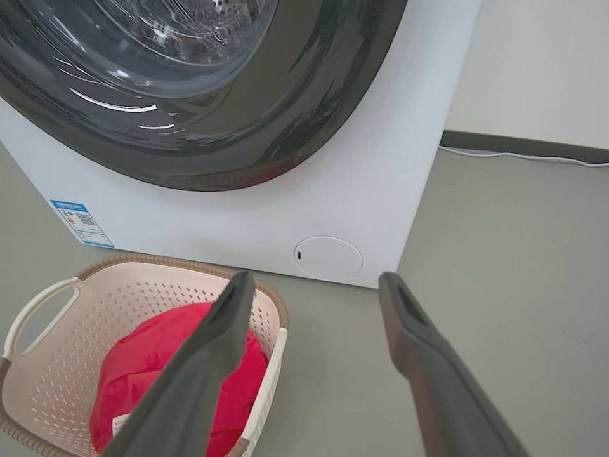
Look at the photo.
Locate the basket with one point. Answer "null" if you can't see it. [70, 356]
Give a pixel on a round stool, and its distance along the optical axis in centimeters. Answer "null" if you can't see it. null
